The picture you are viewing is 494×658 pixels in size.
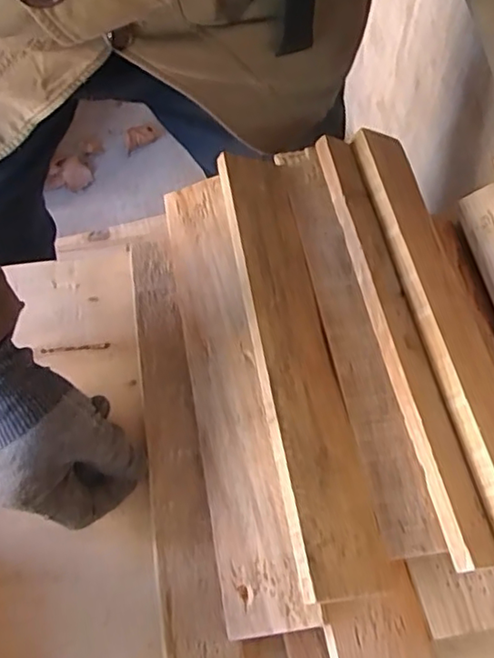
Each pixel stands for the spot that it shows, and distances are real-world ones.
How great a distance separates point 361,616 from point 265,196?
0.322 m

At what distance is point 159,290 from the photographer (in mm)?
515

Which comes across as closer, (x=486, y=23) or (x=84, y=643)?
(x=486, y=23)

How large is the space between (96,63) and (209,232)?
0.533 feet

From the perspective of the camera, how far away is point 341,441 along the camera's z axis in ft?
1.410

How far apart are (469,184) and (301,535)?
61.1 cm

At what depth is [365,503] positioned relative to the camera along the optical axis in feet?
1.356

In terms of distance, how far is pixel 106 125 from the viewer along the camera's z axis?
1446mm

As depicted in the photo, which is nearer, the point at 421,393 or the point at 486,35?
the point at 486,35

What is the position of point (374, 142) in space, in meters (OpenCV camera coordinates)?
(0.112, -0.167, 0.531)

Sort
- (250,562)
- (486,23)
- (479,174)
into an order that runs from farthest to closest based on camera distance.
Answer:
(479,174) > (250,562) > (486,23)

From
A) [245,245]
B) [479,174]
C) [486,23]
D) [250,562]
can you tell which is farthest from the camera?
[479,174]

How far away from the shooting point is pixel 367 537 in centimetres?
39.9

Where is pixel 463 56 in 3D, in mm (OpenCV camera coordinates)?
(285, -361, 789)

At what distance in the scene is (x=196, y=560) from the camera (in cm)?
42.1

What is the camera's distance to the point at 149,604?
42.4 centimetres

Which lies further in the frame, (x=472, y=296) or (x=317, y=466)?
(x=472, y=296)

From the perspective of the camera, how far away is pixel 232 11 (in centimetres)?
44.3

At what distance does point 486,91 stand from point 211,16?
462mm

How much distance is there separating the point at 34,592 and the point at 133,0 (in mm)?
387

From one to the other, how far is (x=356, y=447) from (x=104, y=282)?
0.262 metres

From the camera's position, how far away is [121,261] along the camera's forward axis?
0.548 metres

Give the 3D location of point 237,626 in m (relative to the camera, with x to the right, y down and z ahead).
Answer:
(-0.007, 0.182, 0.390)
